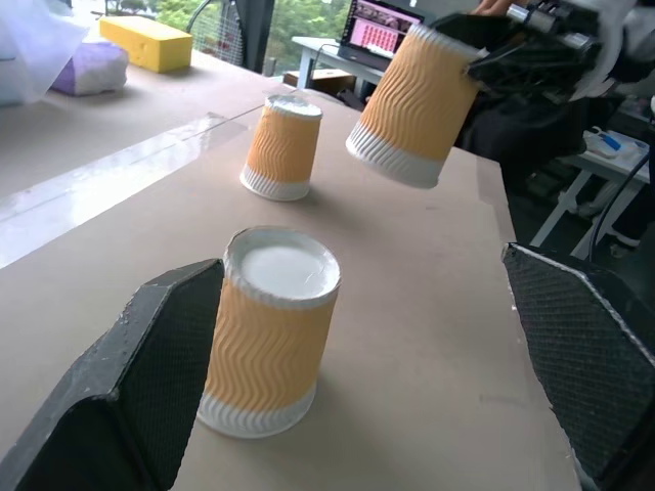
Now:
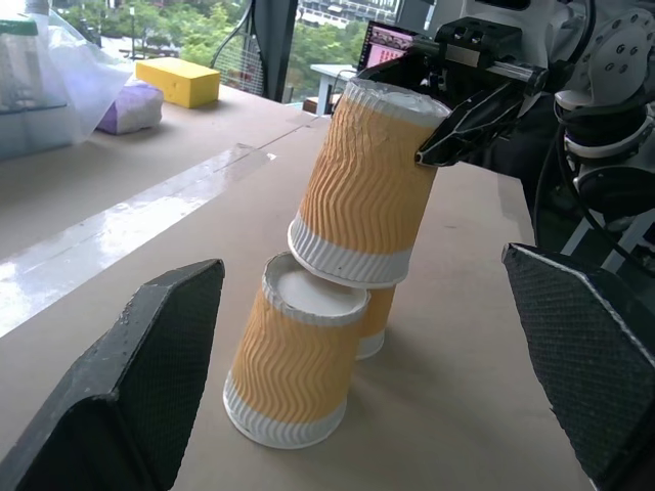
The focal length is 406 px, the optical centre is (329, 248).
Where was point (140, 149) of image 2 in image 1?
[101, 113]
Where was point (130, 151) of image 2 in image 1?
[90, 115]
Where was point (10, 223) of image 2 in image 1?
out of view
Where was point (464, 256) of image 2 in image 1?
[440, 238]
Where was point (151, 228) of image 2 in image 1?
[110, 198]
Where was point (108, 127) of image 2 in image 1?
[65, 87]
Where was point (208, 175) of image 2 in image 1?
[175, 144]
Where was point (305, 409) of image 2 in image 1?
[269, 397]
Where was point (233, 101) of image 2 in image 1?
[208, 69]
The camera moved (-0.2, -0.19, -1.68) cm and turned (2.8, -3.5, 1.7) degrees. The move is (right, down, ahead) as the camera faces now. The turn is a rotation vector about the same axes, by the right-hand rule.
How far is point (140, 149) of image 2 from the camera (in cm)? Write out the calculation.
Match in image 1: (101, 113)
Lens distortion: small
Without the rotation = (101, 113) rotated by (-2.8, 3.5, -1.7) degrees = (132, 145)
Disparity in x = 132 - 140 = -8 px, too small to triangulate
Estimated depth ≈ 47.5 cm
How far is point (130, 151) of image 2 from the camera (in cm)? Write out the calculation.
Match in image 1: (90, 115)
Lens distortion: small
Without the rotation = (90, 115) rotated by (-2.8, 3.5, -1.7) degrees = (122, 147)
Disparity in x = 122 - 130 = -8 px, too small to triangulate
Estimated depth ≈ 46.4 cm
